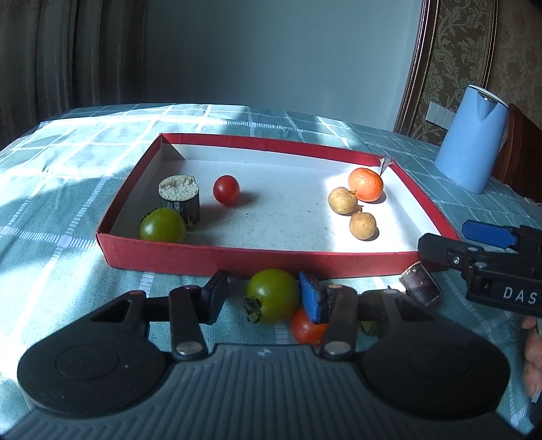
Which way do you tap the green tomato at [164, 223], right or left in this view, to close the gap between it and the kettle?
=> Right
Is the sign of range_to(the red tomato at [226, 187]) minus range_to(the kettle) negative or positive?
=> Negative
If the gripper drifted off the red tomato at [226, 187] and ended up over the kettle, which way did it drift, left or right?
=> Right
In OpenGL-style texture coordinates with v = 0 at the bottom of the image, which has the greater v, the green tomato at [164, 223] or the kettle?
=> The kettle
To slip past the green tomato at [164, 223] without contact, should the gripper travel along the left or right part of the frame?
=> Right
